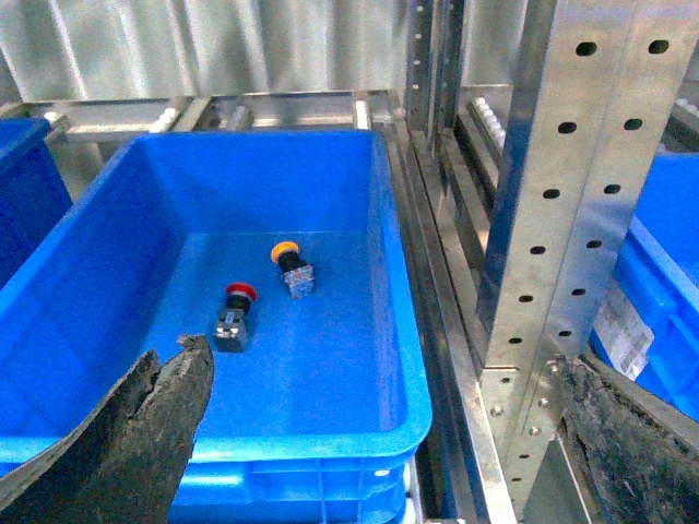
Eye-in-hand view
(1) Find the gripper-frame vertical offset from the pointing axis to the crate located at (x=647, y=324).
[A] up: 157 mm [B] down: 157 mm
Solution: B
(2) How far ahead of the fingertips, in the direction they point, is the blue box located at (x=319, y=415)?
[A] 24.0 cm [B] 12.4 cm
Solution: A
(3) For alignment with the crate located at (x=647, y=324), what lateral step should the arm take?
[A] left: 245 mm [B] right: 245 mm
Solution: B
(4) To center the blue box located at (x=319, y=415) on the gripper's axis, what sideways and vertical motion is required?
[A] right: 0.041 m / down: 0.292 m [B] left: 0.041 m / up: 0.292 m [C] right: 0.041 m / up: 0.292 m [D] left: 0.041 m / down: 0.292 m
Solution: D
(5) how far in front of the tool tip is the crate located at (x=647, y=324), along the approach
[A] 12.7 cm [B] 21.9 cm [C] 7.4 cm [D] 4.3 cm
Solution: B
